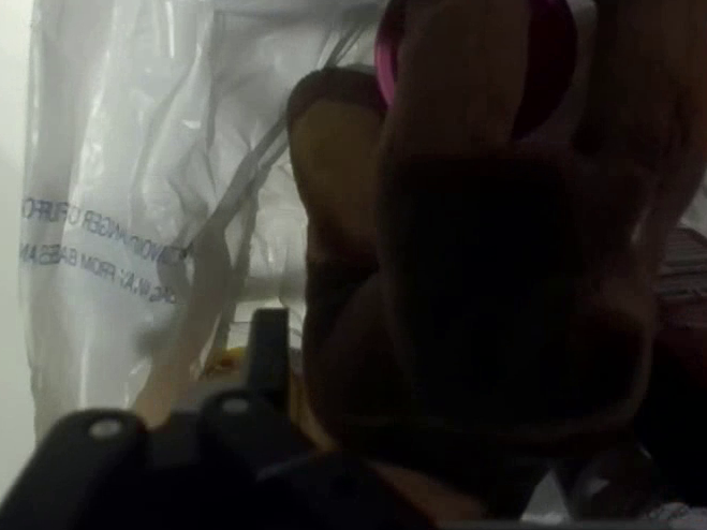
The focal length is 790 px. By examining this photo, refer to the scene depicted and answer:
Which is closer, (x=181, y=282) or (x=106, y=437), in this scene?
(x=106, y=437)

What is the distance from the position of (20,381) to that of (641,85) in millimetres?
248

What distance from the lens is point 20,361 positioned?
0.960 feet

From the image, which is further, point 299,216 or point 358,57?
point 299,216

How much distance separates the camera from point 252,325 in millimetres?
150

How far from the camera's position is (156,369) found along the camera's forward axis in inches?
8.83

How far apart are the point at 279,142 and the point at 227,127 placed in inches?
0.98

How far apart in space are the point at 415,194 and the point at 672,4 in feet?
0.18

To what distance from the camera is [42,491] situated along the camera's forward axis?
0.10 meters

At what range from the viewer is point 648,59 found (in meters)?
0.14

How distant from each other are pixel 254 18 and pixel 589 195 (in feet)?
0.39

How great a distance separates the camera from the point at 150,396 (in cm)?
22.7

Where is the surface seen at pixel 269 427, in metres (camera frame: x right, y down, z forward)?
(-0.012, 0.024, 0.115)

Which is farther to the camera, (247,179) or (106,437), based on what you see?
(247,179)

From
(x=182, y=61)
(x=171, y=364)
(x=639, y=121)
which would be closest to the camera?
(x=639, y=121)

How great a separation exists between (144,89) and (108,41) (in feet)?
0.05

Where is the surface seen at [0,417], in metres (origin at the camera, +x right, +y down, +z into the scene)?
(-0.138, 0.060, 0.302)

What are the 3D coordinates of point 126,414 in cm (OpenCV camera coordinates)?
(-3.4, 2.2, 11.5)

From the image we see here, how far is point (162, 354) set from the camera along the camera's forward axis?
223 millimetres

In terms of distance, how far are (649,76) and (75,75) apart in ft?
0.47

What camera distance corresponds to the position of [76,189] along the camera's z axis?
0.714 feet

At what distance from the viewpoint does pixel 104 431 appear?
110mm

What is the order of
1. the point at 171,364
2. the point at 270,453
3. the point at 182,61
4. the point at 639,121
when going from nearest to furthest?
the point at 270,453 < the point at 639,121 < the point at 182,61 < the point at 171,364
